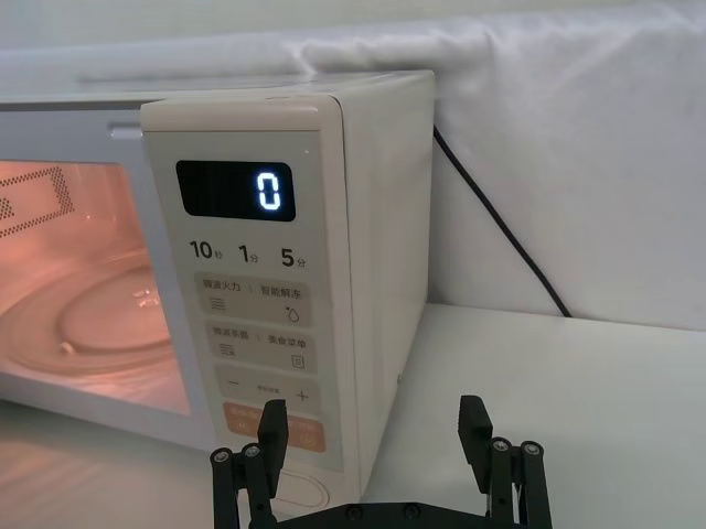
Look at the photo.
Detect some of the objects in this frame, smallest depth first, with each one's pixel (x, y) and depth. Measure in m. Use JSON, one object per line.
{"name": "white microwave oven", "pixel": [178, 261], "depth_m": 0.199}
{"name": "white cloth", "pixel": [585, 130], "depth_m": 0.379}
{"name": "glass turntable plate", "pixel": [107, 316], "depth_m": 0.401}
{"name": "black power cord", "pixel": [444, 146], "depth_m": 0.424}

